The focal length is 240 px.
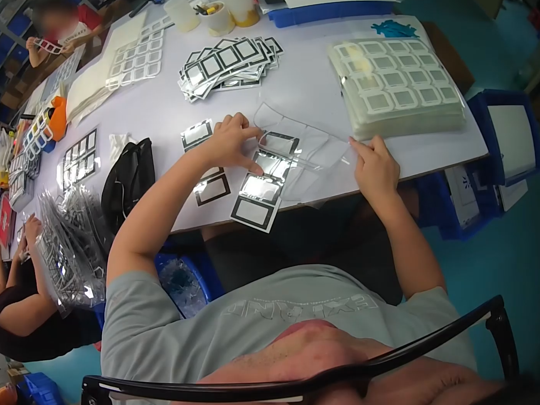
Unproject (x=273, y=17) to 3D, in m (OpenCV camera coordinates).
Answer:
(0.031, -0.542, 0.541)

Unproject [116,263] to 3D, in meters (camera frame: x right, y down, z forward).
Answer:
(-0.269, 0.112, 0.347)

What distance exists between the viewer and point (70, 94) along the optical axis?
27.78 inches

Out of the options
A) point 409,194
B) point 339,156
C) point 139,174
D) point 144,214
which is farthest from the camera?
point 409,194

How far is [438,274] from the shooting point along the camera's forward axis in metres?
0.382

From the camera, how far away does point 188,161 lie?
0.415 m

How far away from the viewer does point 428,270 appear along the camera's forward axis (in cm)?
37.3

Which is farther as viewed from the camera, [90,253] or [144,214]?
[90,253]

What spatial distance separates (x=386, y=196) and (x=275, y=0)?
60.4 centimetres

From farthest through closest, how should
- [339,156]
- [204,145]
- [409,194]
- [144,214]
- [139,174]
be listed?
[409,194]
[139,174]
[339,156]
[204,145]
[144,214]

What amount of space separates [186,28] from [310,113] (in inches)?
24.44

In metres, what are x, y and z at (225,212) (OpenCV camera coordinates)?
(-0.095, 0.021, 0.500)

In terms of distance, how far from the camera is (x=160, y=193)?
1.283 ft

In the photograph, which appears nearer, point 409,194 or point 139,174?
point 139,174

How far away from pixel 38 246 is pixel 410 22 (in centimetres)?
144.3

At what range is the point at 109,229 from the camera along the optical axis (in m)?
0.498

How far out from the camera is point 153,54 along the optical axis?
663 millimetres

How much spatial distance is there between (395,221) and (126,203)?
60.5 centimetres

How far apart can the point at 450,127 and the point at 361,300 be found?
17.20 inches

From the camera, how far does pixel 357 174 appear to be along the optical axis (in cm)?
43.6

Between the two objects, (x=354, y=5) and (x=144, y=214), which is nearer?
(x=144, y=214)

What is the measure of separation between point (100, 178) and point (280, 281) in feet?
1.920

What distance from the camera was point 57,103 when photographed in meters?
0.667
